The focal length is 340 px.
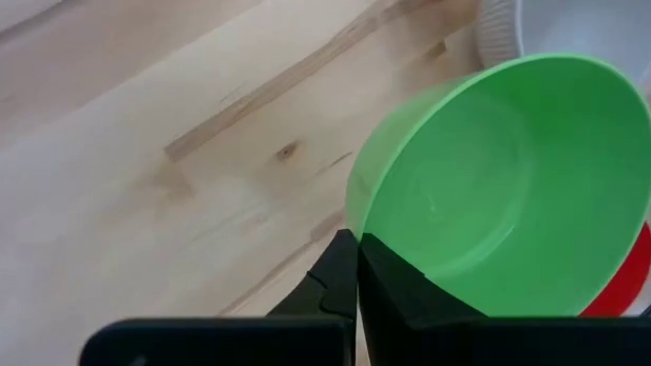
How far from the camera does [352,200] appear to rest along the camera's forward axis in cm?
11.7

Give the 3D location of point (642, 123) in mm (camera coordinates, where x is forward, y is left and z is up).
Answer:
(117, -108, 20)

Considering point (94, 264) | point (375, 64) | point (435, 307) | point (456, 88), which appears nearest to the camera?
point (435, 307)

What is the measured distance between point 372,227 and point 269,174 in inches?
4.84

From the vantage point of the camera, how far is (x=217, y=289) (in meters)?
0.247

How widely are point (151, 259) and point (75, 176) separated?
7.0 centimetres

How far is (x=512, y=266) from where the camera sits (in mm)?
159

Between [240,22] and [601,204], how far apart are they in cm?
21.9

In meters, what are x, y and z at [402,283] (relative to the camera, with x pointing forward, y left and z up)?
(0.071, -0.016, -0.021)

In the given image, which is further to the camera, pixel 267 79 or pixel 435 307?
pixel 267 79

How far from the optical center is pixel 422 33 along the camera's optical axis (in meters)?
0.268

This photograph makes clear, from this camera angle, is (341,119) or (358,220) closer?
(358,220)

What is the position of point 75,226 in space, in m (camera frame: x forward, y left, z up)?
(0.209, 0.156, -0.027)

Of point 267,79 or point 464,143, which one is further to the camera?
point 267,79

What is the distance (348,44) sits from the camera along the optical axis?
24.9 centimetres

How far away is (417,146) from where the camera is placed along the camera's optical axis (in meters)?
0.141

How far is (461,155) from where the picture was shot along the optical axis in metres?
0.151

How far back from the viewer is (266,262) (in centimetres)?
25.7

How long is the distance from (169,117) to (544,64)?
0.201 m

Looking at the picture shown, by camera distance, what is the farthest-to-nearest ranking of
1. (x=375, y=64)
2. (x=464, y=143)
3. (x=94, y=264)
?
(x=375, y=64) → (x=94, y=264) → (x=464, y=143)

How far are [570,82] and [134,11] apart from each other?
0.224 meters

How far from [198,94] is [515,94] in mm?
180

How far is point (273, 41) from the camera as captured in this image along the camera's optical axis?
231mm
